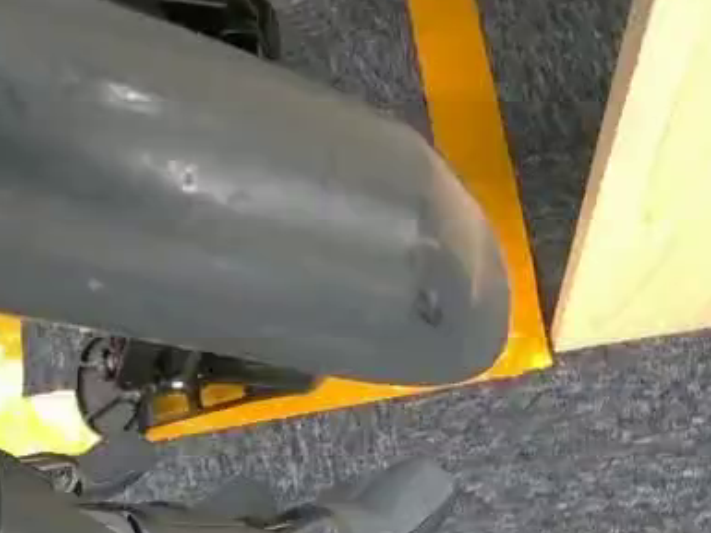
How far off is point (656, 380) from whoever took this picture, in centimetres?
66.1 cm
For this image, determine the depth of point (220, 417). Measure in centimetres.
69.9 cm
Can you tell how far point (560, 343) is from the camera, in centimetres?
65.9 cm
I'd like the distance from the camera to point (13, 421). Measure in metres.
0.732 m
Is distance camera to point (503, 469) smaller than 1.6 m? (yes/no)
yes
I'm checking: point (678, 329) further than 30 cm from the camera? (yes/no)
yes
